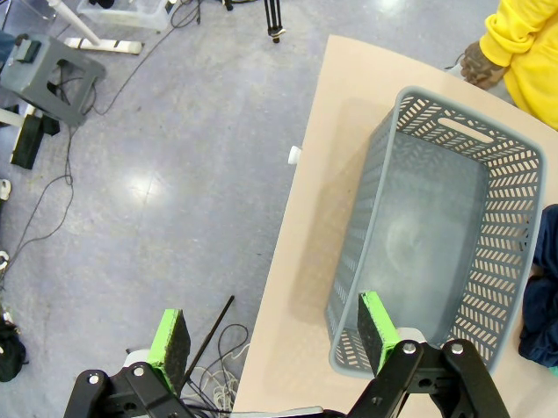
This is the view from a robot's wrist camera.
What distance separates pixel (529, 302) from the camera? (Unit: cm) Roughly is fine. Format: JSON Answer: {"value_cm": 41}
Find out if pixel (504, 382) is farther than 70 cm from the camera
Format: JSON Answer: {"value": false}
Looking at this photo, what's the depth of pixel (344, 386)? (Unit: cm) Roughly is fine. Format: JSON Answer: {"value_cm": 42}
